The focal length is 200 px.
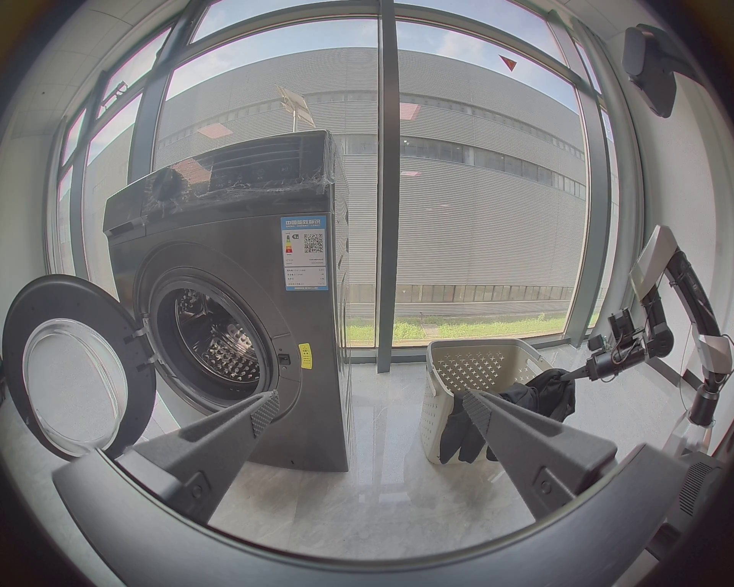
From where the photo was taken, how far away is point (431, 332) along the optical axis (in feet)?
3.381

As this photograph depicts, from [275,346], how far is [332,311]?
5.26 inches

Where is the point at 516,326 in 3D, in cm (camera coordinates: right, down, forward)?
(91.4, 20.3, 102.9)

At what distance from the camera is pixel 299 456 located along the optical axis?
0.447 m

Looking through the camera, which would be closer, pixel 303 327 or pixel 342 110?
pixel 303 327

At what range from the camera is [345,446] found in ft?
1.406

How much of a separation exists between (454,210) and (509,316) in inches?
27.43

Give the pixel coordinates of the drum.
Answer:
(210, 336)

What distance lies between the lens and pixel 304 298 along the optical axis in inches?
11.90

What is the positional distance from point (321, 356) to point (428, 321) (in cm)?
79.1

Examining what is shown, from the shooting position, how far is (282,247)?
0.276m

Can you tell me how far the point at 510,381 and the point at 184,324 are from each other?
40.83 inches

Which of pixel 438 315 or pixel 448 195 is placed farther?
pixel 438 315

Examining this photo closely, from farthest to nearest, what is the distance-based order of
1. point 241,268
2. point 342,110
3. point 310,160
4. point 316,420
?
point 342,110 → point 316,420 → point 241,268 → point 310,160

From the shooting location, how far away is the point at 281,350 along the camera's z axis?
1.111ft

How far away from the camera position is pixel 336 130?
741 mm

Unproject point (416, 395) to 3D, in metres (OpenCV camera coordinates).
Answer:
(0.235, 0.477, 0.850)

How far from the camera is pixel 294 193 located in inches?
9.75
